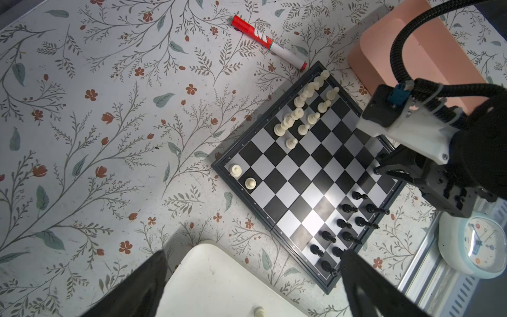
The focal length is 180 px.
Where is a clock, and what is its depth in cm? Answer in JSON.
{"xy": [462, 234], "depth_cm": 29.6}
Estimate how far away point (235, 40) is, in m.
0.311
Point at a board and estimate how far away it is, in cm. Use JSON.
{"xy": [309, 178], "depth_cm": 28.0}
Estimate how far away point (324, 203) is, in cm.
27.9
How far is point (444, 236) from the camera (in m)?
0.313
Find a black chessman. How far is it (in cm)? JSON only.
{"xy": [361, 222], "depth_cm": 27.7}
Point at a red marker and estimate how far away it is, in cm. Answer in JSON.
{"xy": [240, 24], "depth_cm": 30.1}
